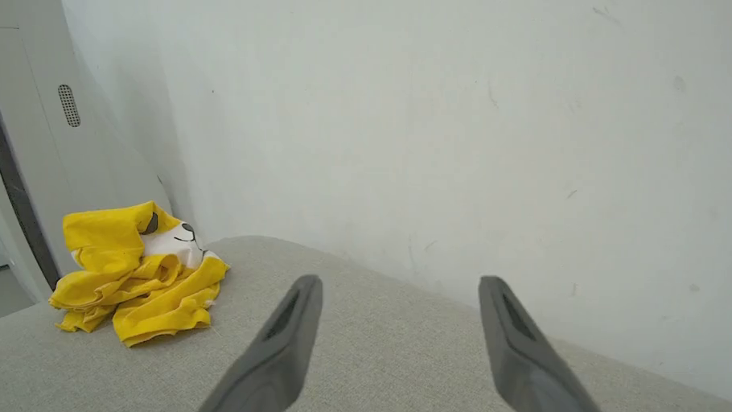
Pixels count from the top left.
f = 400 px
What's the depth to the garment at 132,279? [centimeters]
Around 45.3 centimeters
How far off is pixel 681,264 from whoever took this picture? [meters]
Around 0.413 meters
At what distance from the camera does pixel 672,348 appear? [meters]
Around 0.438 meters
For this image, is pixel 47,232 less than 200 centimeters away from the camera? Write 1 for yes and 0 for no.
1
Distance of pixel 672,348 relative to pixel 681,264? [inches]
Around 4.5 inches
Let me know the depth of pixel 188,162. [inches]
Around 43.0 inches
